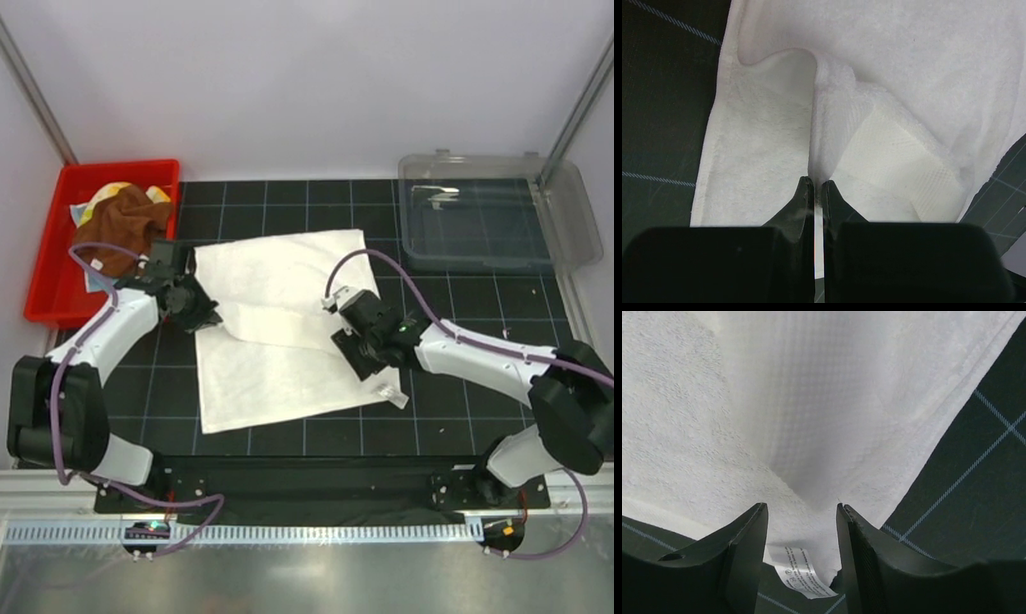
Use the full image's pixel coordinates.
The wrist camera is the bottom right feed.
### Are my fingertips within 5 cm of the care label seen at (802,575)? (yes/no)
no

